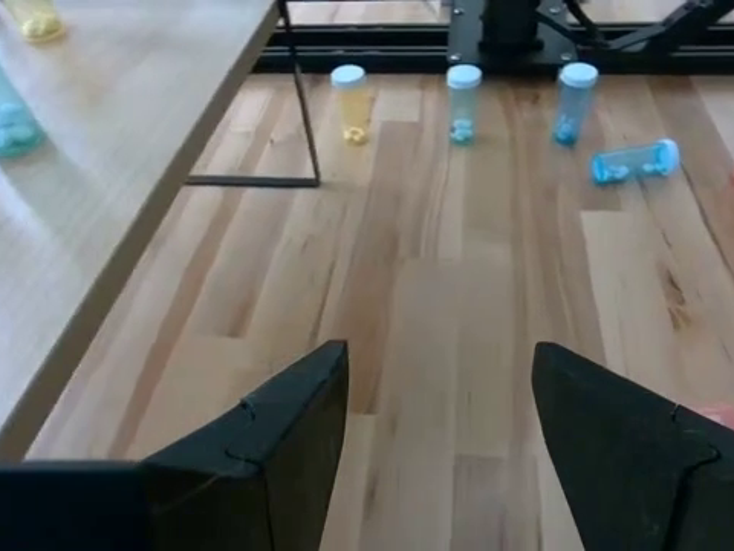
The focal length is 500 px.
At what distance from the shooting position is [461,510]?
9.42 inches

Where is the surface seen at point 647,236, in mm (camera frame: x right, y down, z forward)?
(201, -28, 338)

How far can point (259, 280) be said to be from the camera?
35.1cm

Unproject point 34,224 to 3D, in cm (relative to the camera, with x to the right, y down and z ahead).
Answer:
(-11.8, -1.8, 18.5)

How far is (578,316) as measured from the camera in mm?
302

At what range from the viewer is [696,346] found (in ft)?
0.917

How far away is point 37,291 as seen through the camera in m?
0.163

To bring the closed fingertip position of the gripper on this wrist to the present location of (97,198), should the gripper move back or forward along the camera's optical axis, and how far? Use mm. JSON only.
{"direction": "forward", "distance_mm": 83}

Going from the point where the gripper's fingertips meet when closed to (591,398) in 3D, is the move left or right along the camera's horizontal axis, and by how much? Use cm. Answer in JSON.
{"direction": "right", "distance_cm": 1.8}

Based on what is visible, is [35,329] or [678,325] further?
[678,325]

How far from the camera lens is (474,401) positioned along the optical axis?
275 mm

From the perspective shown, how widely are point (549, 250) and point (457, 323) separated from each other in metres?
0.091

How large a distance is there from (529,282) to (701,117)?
262 mm

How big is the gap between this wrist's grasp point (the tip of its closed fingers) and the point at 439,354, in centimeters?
19.2

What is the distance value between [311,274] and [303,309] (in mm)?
30

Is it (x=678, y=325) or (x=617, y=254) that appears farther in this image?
(x=617, y=254)

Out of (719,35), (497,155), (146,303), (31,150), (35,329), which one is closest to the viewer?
(35,329)

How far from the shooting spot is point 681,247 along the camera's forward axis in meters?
0.329

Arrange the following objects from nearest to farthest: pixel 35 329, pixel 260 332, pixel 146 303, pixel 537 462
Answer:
pixel 35 329 → pixel 537 462 → pixel 260 332 → pixel 146 303

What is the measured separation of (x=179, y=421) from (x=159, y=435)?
0.040ft

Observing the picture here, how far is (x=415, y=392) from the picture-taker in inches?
11.12

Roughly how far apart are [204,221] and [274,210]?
0.055 m

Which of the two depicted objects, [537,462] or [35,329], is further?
[537,462]

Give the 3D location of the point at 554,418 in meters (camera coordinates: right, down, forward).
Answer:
(0.036, 0.027, 0.092)

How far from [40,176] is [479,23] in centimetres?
45.8

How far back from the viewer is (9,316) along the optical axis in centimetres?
15.8

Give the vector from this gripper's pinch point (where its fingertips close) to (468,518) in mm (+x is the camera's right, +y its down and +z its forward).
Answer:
(31, 98, 129)
